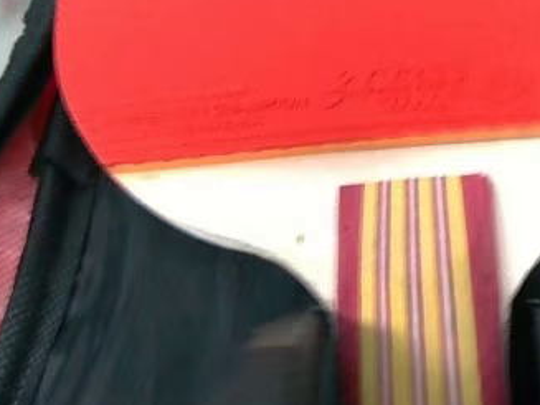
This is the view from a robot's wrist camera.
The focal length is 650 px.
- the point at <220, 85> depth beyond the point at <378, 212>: 21 millimeters.
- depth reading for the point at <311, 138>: 113 millimeters.
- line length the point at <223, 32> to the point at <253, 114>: 18 millimeters.
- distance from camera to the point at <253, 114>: 117 millimeters.
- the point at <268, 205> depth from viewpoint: 111 millimeters.
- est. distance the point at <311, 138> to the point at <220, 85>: 20 millimeters.
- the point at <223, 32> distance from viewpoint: 124 millimeters.
